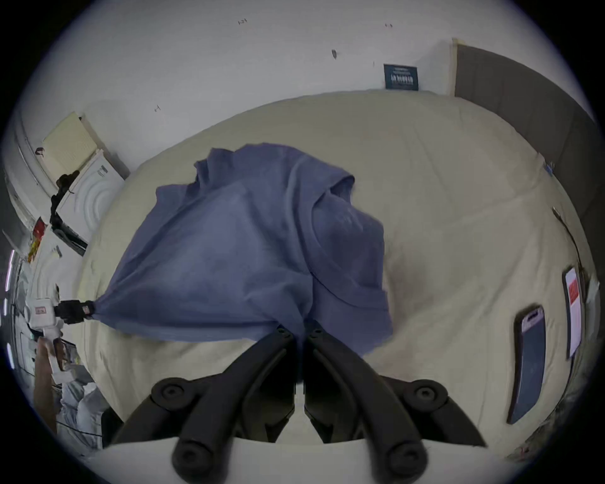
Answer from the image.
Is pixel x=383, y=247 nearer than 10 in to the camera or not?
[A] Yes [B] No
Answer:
[A] Yes
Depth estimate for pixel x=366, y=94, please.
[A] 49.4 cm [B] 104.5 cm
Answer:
[A] 49.4 cm
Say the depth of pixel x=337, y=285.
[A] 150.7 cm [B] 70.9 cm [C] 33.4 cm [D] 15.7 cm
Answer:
[D] 15.7 cm
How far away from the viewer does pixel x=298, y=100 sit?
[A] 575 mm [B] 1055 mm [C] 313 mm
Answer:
[A] 575 mm
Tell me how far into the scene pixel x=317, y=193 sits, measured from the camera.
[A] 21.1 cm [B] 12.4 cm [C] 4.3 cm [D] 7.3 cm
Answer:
[A] 21.1 cm
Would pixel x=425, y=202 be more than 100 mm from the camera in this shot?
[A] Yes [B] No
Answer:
[A] Yes
